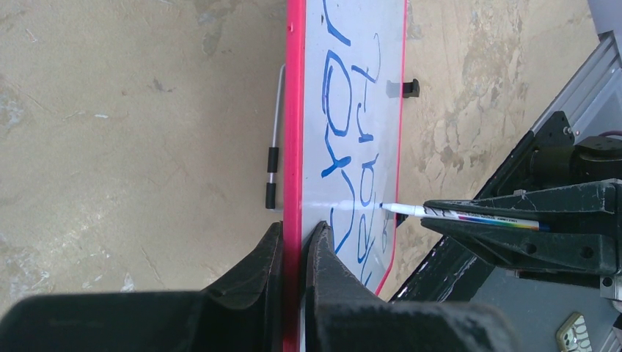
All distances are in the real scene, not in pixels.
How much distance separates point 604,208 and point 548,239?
0.122 ft

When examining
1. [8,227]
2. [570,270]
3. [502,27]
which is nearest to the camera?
[570,270]

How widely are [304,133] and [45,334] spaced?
98 millimetres

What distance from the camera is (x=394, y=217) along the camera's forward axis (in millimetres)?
339

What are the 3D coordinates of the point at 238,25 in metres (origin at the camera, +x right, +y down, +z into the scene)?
(-0.075, -0.148, 0.303)

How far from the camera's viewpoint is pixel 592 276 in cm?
21.2

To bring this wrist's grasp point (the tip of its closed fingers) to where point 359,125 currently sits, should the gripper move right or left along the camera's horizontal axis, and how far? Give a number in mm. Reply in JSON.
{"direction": "right", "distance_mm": 34}

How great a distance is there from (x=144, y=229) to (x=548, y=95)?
613mm

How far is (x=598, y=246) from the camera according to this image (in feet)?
0.64

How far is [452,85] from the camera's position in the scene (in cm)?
42.4

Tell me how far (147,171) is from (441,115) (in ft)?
1.18

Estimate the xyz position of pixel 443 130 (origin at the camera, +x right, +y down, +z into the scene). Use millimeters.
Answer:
(173, -65, 425)

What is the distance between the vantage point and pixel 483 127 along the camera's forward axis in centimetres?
45.6

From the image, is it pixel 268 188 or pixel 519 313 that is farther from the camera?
pixel 519 313

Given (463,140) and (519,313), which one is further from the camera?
(519,313)

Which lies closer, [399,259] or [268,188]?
[268,188]

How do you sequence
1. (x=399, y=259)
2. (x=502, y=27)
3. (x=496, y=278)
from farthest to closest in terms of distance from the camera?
(x=496, y=278) > (x=502, y=27) > (x=399, y=259)

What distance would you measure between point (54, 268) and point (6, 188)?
74mm

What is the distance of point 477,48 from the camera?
0.44 meters

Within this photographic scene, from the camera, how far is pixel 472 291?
1.546 feet

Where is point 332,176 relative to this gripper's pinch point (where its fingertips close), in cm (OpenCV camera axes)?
(1.6, -2.5, 0.5)

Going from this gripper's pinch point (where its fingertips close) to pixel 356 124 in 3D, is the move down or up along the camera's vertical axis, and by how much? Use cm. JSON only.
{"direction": "up", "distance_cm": 5.7}

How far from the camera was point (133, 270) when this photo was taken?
287 mm

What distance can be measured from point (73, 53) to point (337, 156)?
246 mm

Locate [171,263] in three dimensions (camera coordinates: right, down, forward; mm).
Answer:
(-139, 81, 300)

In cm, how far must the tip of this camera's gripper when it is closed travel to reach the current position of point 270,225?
19.5

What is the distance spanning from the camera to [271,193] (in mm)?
332
